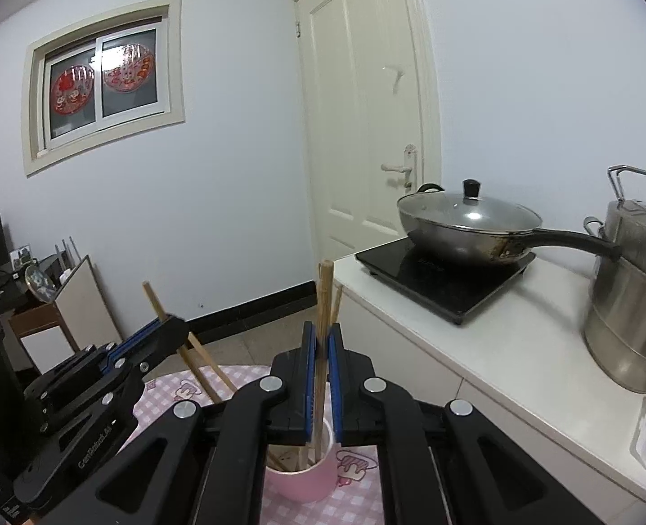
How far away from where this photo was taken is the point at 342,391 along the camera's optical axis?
0.08 meters

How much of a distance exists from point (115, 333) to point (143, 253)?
49.9 cm

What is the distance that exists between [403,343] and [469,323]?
0.383 feet

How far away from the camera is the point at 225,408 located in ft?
0.22

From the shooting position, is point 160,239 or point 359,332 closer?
point 359,332

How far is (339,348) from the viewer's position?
0.333 ft

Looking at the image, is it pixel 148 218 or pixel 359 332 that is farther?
pixel 148 218

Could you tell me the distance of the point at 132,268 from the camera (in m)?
1.33

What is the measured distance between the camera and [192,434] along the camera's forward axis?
5.6cm

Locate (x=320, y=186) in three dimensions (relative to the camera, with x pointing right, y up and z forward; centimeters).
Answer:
(-1.4, 43.6, 154.8)

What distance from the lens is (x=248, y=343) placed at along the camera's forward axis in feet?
5.10

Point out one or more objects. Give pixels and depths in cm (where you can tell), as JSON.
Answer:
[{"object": "steel steamer pot", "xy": [635, 292]}, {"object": "black induction hob", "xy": [446, 274], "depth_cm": 47.8}, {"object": "pink cup", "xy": [304, 479], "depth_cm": 19.4}, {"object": "white counter", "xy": [500, 351], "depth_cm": 33.6}, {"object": "lidded wok", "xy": [469, 225]}]

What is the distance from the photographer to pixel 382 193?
111.3 cm

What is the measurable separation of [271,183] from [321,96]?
0.59 meters

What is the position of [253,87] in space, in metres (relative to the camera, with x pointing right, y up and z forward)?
(-0.395, 0.996, 1.323)

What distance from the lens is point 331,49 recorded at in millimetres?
1051

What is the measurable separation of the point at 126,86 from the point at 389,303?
1.72 m

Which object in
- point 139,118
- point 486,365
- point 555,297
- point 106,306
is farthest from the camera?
point 106,306
